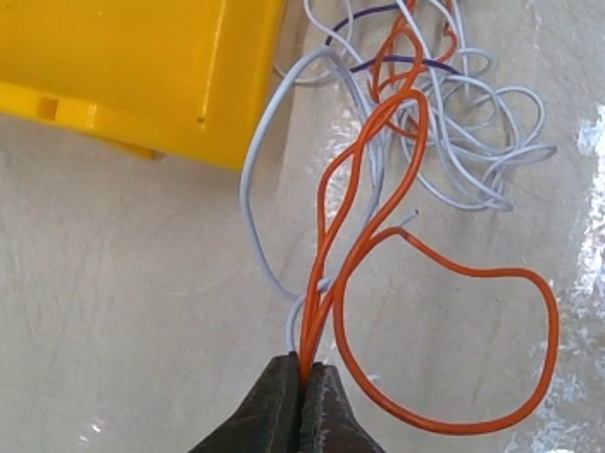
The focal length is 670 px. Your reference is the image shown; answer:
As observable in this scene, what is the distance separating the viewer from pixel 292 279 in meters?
0.283

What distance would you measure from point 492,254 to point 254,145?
0.341 feet

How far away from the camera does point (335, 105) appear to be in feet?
0.937

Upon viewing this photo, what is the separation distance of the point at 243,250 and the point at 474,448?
126mm

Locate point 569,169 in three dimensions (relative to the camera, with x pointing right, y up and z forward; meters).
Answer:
(0.107, 0.023, 0.265)

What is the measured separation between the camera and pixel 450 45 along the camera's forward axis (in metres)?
0.277

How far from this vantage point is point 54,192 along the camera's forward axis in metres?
0.307

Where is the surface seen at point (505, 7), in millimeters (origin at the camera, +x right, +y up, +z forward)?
(83, 89, 275)

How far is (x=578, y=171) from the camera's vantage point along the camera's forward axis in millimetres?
264

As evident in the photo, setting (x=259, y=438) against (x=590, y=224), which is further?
(x=590, y=224)

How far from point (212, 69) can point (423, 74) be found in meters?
0.086

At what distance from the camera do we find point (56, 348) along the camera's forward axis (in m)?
0.300

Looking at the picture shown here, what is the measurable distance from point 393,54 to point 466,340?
0.121 meters

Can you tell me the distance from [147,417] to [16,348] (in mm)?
68

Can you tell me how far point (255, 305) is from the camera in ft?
0.934

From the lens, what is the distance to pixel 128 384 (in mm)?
293

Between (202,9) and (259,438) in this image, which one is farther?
(202,9)

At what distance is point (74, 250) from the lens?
0.993 ft

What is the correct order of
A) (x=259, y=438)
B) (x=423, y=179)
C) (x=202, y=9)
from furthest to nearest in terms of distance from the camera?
(x=202, y=9) → (x=423, y=179) → (x=259, y=438)

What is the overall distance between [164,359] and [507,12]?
0.204m

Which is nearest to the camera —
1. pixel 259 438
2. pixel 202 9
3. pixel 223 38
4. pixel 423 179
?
pixel 259 438

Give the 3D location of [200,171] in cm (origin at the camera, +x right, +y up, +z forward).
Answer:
(-4.3, 2.3, 29.5)

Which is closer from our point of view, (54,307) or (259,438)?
(259,438)
